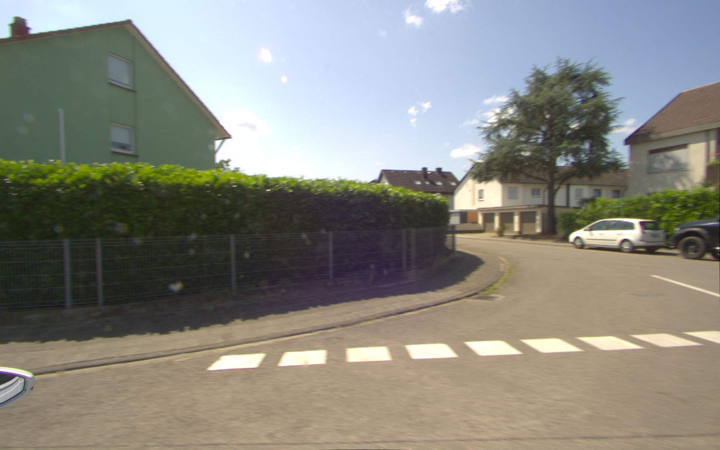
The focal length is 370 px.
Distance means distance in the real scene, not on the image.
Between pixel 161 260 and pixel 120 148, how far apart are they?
12.5 metres

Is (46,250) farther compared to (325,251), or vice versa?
(325,251)

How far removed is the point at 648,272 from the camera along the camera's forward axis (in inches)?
417

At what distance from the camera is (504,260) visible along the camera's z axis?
592 inches

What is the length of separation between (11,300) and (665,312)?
1062 centimetres

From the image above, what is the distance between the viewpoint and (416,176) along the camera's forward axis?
70.6 meters

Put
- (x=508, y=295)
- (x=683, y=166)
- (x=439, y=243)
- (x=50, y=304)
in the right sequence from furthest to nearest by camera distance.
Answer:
(x=683, y=166), (x=439, y=243), (x=508, y=295), (x=50, y=304)

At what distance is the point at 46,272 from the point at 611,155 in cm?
3069

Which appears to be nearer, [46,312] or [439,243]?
[46,312]

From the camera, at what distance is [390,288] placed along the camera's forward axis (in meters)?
8.47

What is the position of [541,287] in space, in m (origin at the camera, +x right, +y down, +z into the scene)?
(4.39, 1.28, 8.91)

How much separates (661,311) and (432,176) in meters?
67.5

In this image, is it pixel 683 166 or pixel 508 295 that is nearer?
pixel 508 295

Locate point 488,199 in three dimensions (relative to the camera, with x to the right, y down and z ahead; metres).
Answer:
(17.23, -4.20, 49.72)

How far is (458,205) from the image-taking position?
5670 centimetres

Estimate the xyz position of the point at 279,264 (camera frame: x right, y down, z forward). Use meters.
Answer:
(-1.72, 0.67, 7.81)

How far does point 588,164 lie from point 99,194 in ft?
91.6

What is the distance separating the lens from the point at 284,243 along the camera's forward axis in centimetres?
802

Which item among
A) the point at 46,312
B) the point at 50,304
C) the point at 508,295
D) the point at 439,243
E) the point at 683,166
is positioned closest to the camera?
the point at 46,312

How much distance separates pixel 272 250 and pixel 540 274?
7.96 meters

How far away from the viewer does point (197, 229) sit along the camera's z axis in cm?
693

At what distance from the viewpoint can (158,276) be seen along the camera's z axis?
21.4ft

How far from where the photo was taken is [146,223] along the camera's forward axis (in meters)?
6.41
